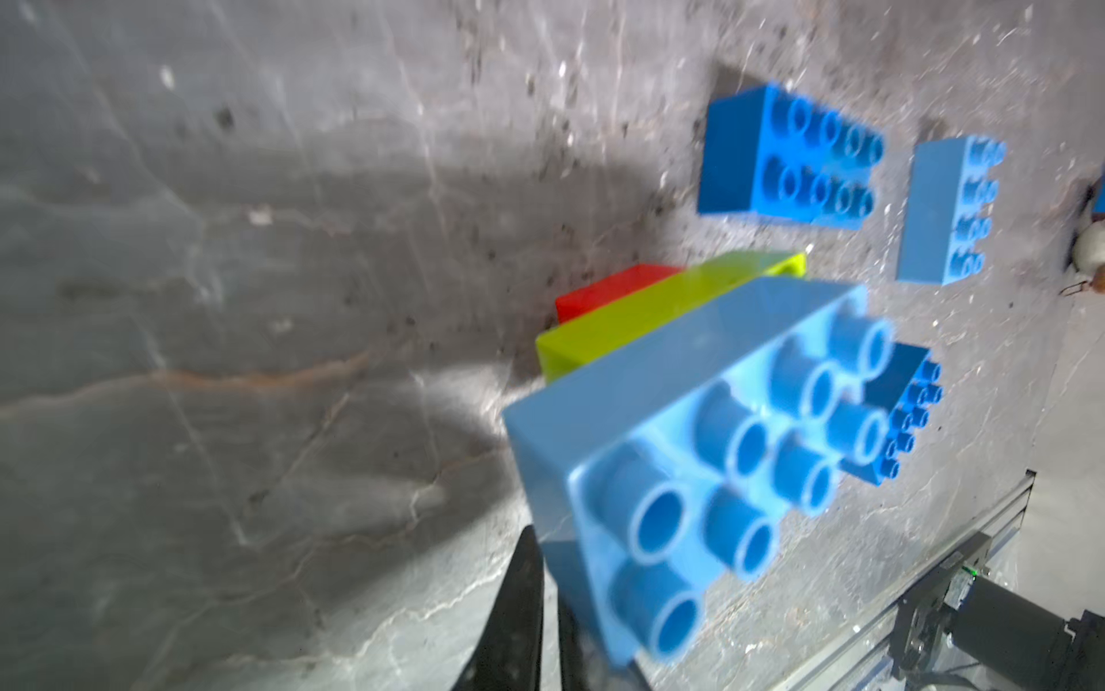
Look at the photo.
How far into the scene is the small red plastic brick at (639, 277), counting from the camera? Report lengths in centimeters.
approximately 10.4 centimeters

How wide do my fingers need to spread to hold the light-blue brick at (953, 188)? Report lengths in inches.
approximately 1.3 inches

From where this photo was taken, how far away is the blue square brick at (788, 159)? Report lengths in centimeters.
approximately 11.1 centimeters

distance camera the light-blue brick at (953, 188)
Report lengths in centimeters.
approximately 18.0 centimeters

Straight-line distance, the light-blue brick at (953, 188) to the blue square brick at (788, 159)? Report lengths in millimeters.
approximately 139 millimeters

